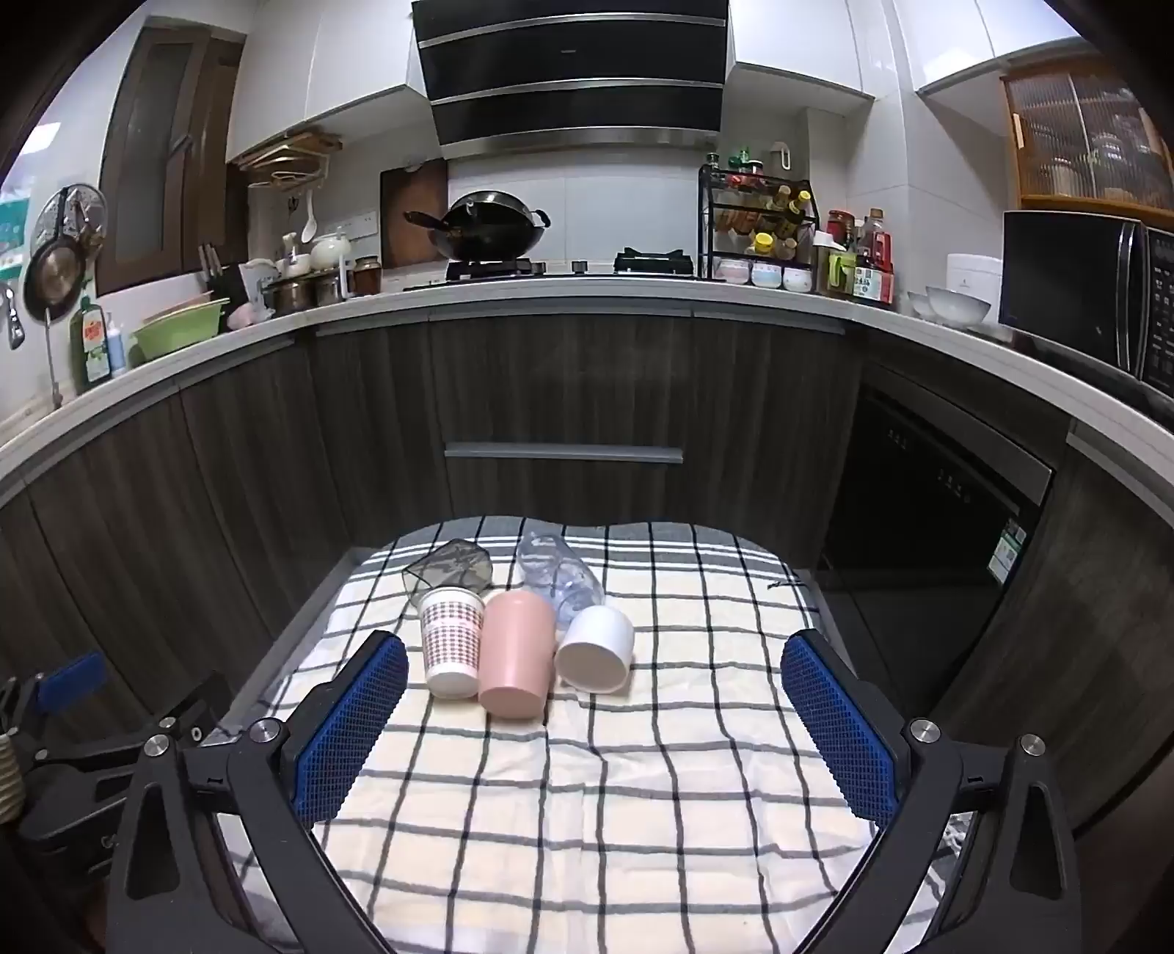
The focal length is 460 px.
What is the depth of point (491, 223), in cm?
96.3
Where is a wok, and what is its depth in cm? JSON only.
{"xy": [486, 227], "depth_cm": 97.1}
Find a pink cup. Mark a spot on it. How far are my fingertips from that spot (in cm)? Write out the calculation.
Where the fingertips would meet: at (597, 629), depth ≈ 12.9 cm
Pink cup: at (519, 621), depth ≈ 40.2 cm
Forward = object depth - fingertip depth = 40.2 - 12.9 = 27.3 cm
Right of the fingertips ≈ -6.9 cm
Down from the fingertips ≈ 7.0 cm
Distance = √(forward² + right² + down²) = √(27.3² + (-6.9)² + 7.0²) = 29.0 cm
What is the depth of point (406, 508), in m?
1.199
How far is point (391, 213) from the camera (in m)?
1.268
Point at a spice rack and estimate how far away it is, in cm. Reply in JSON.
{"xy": [752, 190], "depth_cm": 101.4}
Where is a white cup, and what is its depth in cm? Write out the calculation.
Location: (593, 657)
Edges: (562, 639), (631, 657)
Apparent size = √((631 - 562)² + (657 - 639)²) = 71 px
True size ≈ 6.3 cm
Depth = focal length · true size / apparent size = 460 · 6.3 / 71 = 40.8 cm
